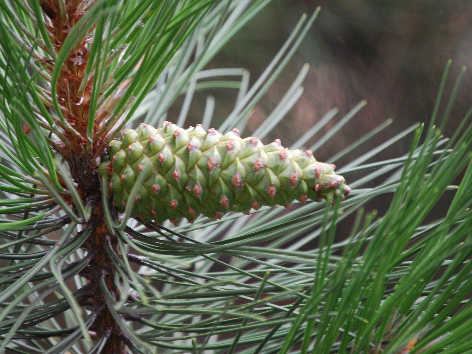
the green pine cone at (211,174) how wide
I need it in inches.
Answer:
1.4in
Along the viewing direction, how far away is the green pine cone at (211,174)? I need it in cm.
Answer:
28.9cm
